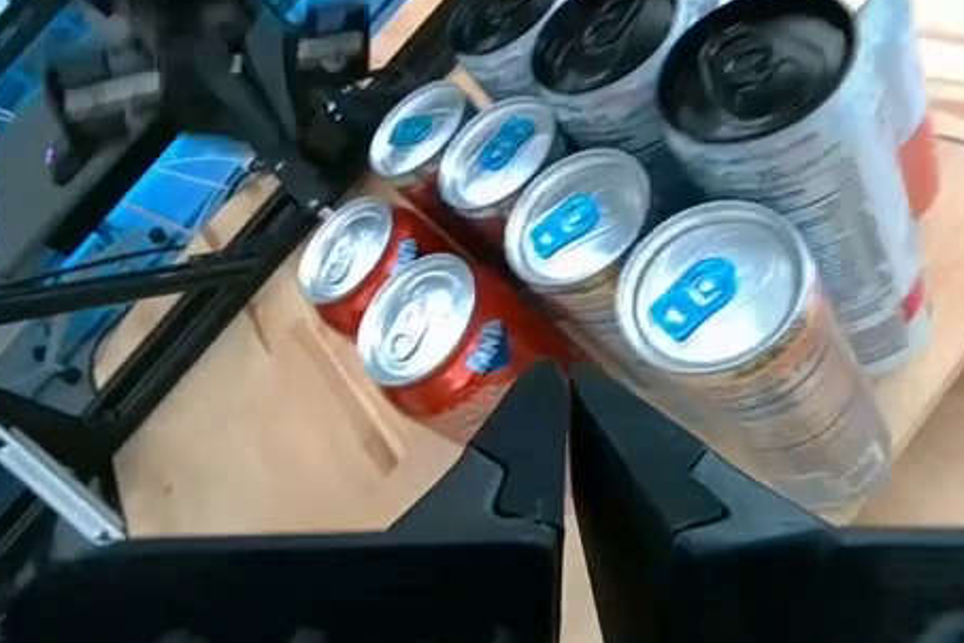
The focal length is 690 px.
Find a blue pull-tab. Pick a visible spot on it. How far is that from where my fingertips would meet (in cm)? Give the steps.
Where the fingertips would meet: at (580, 385), depth ≈ 10.9 cm
Blue pull-tab: at (701, 290), depth ≈ 18.3 cm
Forward = object depth − fingertip depth = 18.3 − 10.9 = 7.4 cm
Right of the fingertips ≈ 4.0 cm
Down from the fingertips ≈ -1.2 cm
Distance = √(forward² + right² + down²) = √(7.4² + 4.0² + (-1.2)²) = 8.5 cm
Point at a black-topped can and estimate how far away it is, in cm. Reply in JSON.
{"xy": [496, 20], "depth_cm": 26.8}
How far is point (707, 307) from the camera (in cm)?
18.0
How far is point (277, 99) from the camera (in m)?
0.37
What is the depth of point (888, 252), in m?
0.22
